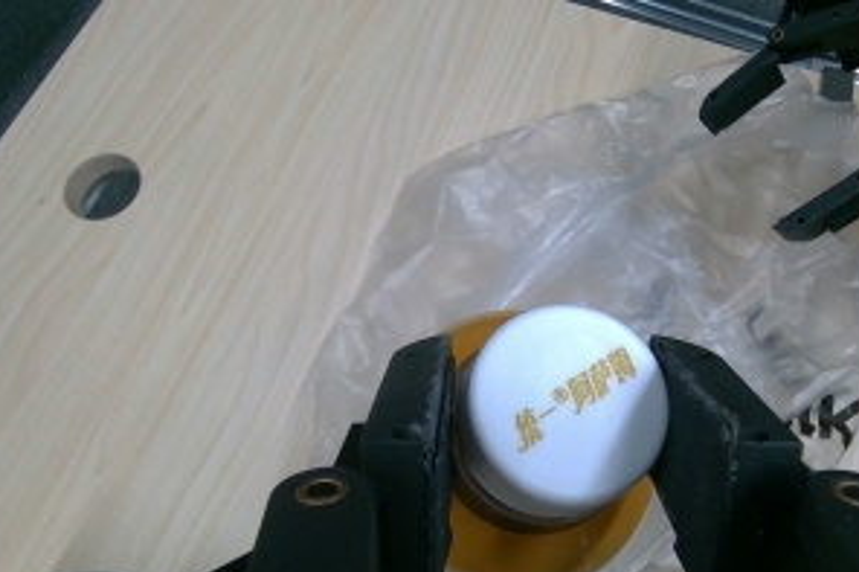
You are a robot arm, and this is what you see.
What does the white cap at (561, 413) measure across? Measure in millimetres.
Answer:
Probably around 30 mm.
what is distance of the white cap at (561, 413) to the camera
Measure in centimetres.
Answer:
Roughly 9.0 cm from the viewpoint.
